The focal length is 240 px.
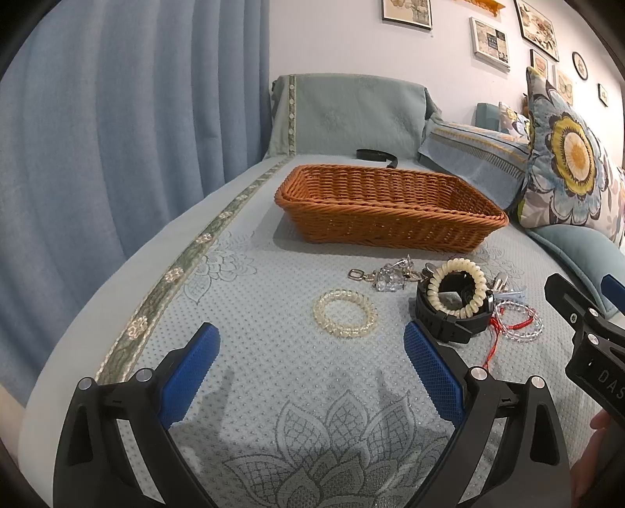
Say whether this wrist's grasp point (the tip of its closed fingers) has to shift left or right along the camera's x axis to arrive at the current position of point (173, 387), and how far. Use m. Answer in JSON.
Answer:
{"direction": "left", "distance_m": 0.047}

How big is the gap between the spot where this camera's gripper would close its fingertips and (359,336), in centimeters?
6.3

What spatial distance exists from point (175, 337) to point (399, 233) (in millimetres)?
252

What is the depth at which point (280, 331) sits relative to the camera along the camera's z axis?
0.590ft

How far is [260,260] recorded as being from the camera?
0.26 m

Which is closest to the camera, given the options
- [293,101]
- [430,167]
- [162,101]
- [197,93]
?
[162,101]

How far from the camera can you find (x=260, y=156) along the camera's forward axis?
3.620 feet

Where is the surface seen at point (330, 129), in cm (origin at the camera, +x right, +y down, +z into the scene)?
(9.1, -61.9, 104.2)

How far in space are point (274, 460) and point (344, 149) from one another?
3.837ft

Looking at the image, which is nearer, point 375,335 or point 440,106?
point 375,335

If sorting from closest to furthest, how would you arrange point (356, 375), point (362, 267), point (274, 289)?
point (356, 375), point (274, 289), point (362, 267)

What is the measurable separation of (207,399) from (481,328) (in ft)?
0.69

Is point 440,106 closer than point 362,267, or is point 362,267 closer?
point 362,267

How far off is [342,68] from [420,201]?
113.6cm

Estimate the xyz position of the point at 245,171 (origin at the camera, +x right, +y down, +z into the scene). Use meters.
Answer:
(-0.266, -0.347, 0.892)

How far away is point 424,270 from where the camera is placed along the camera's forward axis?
23.2 centimetres

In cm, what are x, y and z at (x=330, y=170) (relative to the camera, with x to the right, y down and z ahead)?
(3.2, -14.8, 38.7)

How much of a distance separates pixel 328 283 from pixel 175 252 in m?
0.22

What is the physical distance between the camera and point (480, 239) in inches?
9.75

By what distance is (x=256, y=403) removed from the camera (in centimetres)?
12.9

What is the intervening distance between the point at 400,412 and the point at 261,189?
0.49 meters

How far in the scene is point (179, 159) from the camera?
0.53 metres

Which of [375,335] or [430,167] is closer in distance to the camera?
[375,335]

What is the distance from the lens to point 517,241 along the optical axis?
1.071ft

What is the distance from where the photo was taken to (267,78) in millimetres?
1037

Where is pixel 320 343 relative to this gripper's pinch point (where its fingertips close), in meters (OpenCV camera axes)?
(0.007, 0.028, 0.040)

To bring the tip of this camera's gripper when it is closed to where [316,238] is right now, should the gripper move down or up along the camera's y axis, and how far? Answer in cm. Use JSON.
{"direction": "up", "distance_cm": 5.9}
